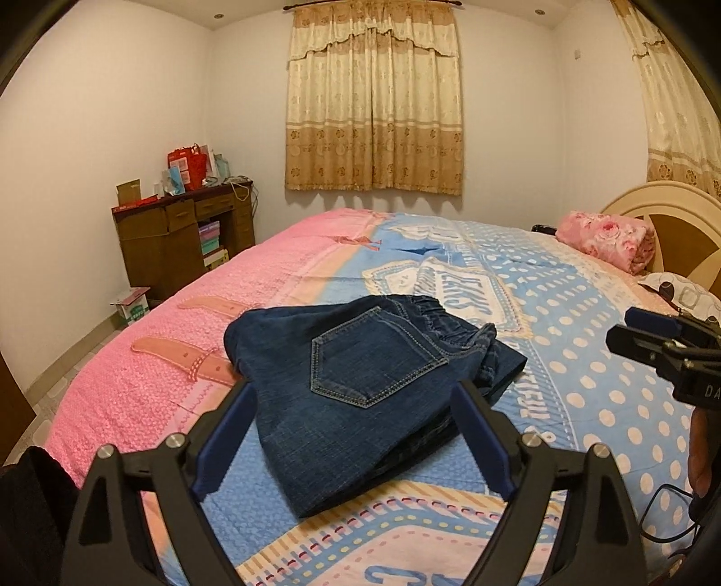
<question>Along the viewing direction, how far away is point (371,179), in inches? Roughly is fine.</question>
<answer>Around 81 in.</answer>
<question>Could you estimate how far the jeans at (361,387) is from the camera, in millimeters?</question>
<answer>That's 254 mm.</answer>
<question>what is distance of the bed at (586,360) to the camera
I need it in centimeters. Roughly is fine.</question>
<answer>Somewhere near 32 cm.</answer>
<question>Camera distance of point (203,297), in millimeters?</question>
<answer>About 429 mm from the camera.</answer>
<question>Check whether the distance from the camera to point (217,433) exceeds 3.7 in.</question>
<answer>No</answer>
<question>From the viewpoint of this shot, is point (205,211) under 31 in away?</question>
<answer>No</answer>
